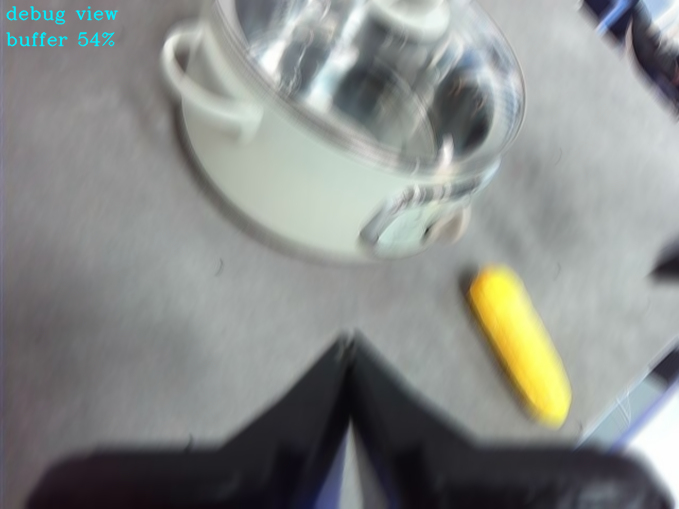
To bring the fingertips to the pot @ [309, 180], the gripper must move 2.4 cm to the left, 1.0 cm up and 18.3 cm forward.
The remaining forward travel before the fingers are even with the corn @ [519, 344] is 23.3 cm.
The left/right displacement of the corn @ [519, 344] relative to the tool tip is 14.2 cm to the right.
